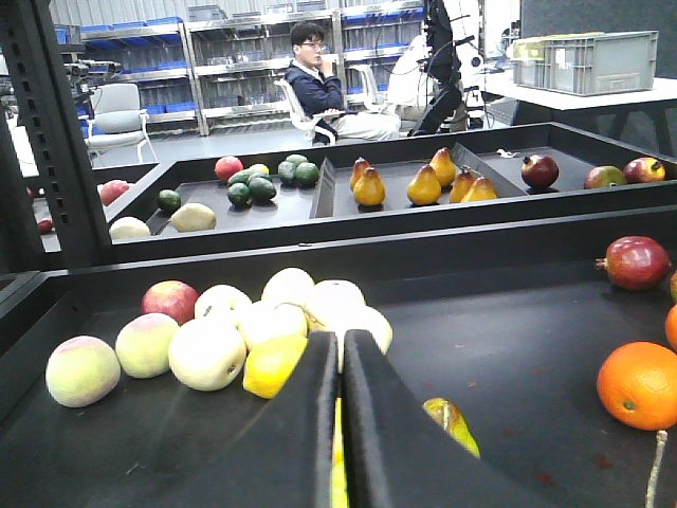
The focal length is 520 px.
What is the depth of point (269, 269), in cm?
82.2
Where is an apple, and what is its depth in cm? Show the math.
Location: (540, 169)
Opposite edges: (522, 171), (559, 171)
Size in pixels = 559 − 522 = 37 px
True size ≈ 7.9 cm
Distance = focal length × true size ÷ size in pixels = 520 × 7.9 ÷ 37 = 111.0 cm
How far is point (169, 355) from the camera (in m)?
0.600
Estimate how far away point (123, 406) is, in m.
0.600
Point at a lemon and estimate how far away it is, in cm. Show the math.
Location: (271, 362)
Opposite edges: (252, 392), (287, 335)
Size in pixels = √((287 − 252)² + (392 − 335)²) = 67 px
True size ≈ 7.0 cm
Distance = focal length × true size ÷ size in pixels = 520 × 7.0 ÷ 67 = 54.3 cm
